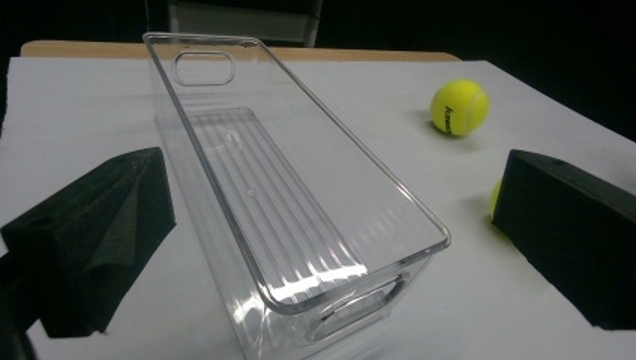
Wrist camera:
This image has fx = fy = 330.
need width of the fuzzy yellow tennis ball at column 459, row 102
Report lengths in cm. 6.4
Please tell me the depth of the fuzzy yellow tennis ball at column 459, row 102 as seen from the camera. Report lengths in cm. 37.3
